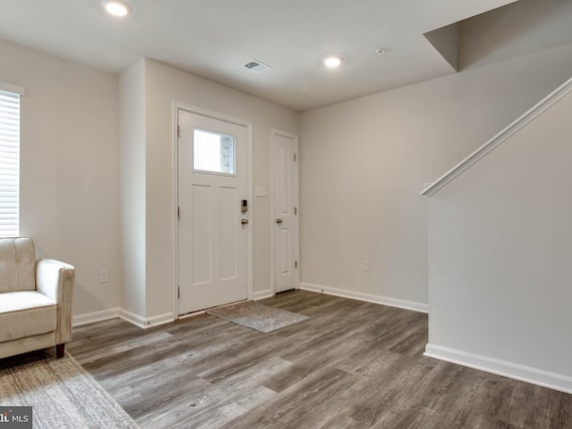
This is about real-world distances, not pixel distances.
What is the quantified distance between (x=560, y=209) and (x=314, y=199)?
285 centimetres

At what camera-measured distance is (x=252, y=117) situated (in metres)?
4.06

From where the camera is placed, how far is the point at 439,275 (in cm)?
247

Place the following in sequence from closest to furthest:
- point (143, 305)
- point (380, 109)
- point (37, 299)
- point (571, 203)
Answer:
point (571, 203) → point (37, 299) → point (143, 305) → point (380, 109)

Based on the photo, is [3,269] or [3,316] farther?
[3,269]

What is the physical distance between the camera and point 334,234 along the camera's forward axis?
14.4ft

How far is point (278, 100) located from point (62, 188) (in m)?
2.56

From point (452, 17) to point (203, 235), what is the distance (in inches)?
113

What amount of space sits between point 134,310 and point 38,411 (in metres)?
1.47

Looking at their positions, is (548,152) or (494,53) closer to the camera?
(548,152)

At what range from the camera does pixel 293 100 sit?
14.0 feet

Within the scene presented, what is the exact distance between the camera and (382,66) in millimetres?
3292

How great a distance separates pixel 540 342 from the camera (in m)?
2.09

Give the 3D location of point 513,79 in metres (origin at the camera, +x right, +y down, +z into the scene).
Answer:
(2.10, -1.24, 3.16)

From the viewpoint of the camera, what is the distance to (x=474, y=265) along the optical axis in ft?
7.61

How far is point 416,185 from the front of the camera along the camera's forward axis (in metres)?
3.67

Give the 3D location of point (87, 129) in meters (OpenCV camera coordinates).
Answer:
(-1.89, -0.81, 3.24)

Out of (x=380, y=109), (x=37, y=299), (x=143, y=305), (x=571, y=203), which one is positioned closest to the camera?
(x=571, y=203)

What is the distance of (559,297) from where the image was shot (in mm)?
2033

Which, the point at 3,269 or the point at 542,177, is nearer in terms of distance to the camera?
the point at 542,177

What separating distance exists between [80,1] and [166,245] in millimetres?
1982

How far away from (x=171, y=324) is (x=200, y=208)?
3.80 ft

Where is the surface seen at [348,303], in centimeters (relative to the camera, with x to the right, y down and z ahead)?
(72, 103, 392)
